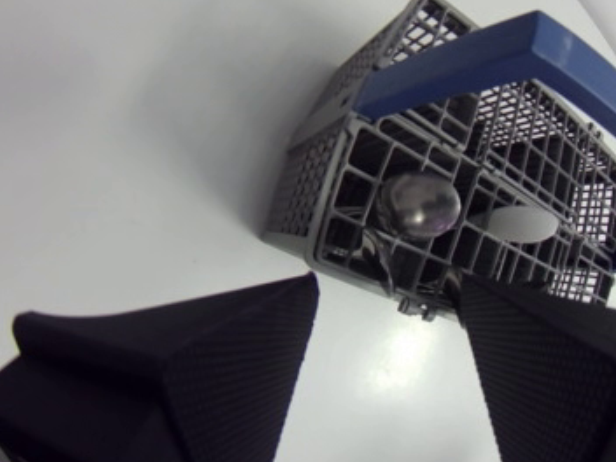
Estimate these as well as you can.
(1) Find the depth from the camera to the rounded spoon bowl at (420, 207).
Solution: Estimated at 150 mm.
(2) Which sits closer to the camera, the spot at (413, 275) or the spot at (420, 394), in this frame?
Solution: The nearer one is the spot at (413, 275).
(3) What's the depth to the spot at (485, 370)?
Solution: That's 88 mm.
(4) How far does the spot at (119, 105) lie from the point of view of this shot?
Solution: That's 236 mm.
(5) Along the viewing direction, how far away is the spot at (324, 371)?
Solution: Estimated at 285 mm.
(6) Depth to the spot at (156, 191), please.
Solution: I'd estimate 247 mm.
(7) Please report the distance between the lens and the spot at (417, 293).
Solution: 169 mm.
